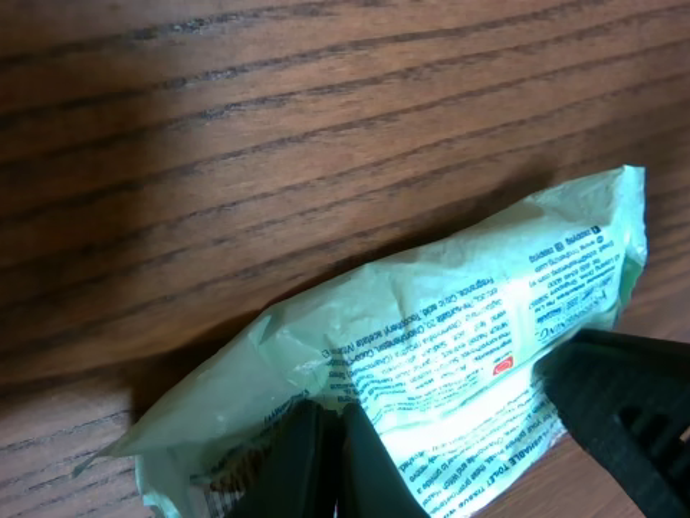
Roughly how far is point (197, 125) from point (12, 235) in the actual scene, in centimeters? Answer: 3 centimeters
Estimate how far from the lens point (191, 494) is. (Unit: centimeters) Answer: 9 centimeters
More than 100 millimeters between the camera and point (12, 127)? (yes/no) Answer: No
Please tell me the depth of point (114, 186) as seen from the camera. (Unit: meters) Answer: 0.08 meters
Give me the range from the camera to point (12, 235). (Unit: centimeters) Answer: 7 centimeters
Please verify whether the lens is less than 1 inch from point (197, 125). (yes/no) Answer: No
